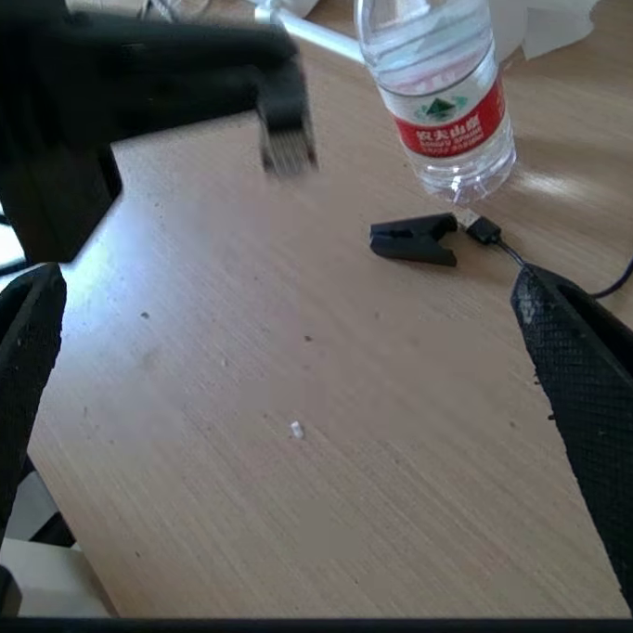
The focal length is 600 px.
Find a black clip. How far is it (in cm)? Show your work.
Location: (403, 239)
Opposite edges: (370, 235), (440, 239)
Apparent size = sqrt((440 - 370)**2 + (239 - 235)**2) = 70 px
Physical size ~ 4.5 cm
Distance = focal length * physical size / apparent size = 600 * 4.5 / 70 = 38.6 cm
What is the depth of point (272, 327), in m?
0.441
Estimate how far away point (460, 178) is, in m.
0.370
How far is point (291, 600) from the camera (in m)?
0.361
